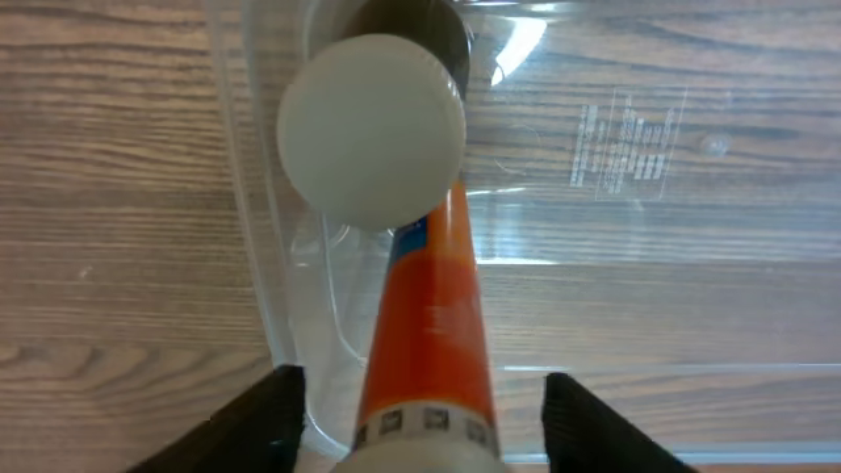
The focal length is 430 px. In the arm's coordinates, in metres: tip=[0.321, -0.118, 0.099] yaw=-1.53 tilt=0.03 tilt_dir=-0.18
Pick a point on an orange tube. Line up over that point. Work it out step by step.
Orange tube: at (431, 315)
Where the gripper would land: (419, 212)
Offset right in the image ≈ 0.003 m
Offset up in the image ≈ 0.017 m (as if seen from straight overhead; perspective puts the point's pixel below the landing spot)
Image right, in the arm's axes = (cos(yaw), sin(yaw)) = (cos(-1.53), sin(-1.53)) = (0.041, -0.999)
Image up, in the arm's axes = (-sin(yaw), cos(yaw)) = (0.999, 0.041)
Move = offset right × image right + offset up × image up = 0.003 × (0.041, -0.999) + 0.017 × (0.999, 0.041) = (0.017, -0.002) m
Target = tip + move = (0.321, -0.118) + (0.017, -0.002) = (0.338, -0.120) m
Length of the move = √(0.017² + (-0.002)²) = 0.017 m
Already lined up (within 0.02 m)? 0.017 < 0.02, so yes
